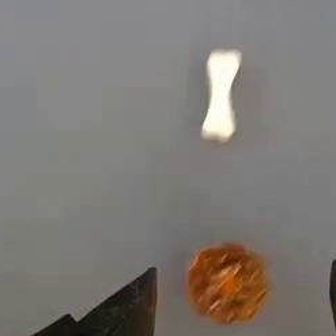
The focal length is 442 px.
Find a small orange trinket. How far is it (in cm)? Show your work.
Location: (227, 284)
Edges: (187, 283), (267, 283)
Span in the image = 267 − 187 = 80 px
Physical span ≈ 2.3 cm
Depth = focal length × physical span / span in the image = 442 × 2.3 / 80 = 12.7 cm
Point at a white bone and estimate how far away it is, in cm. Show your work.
Location: (220, 93)
Edges: (218, 141), (224, 51)
Span in the image = √((224 − 218)² + (141 − 51)²) = 90 px
Physical span ≈ 2.7 cm
Depth = focal length × physical span / span in the image = 442 × 2.7 / 90 = 13.3 cm
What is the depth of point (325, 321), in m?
0.14
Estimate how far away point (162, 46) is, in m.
0.13
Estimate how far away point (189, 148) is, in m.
0.13
